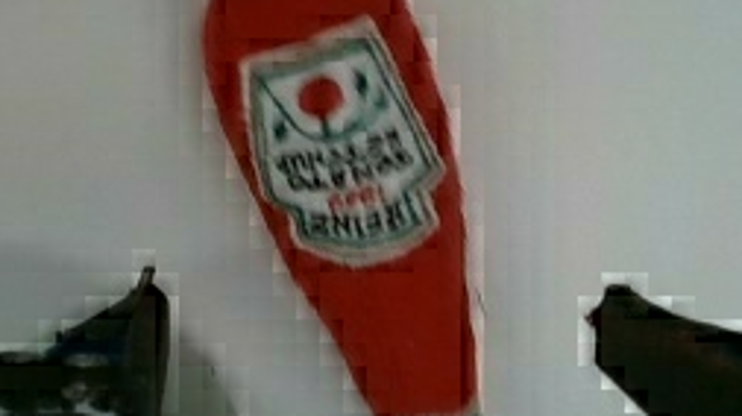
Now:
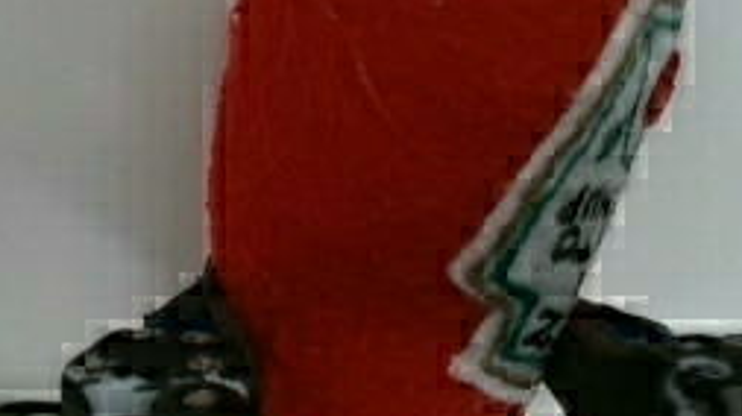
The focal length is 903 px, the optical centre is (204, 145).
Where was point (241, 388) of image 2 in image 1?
on the gripper
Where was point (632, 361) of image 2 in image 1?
on the gripper
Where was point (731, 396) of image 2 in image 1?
on the gripper
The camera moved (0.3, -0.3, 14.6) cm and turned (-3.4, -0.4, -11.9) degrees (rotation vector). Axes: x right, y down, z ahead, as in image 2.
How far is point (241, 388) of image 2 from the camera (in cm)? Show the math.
Match in image 1: it moves with the camera, so can't triangulate
Depth by eye ~ 11.5 cm
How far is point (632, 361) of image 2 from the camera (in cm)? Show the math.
Match in image 1: it moves with the camera, so can't triangulate
Depth by eye ~ 12.9 cm
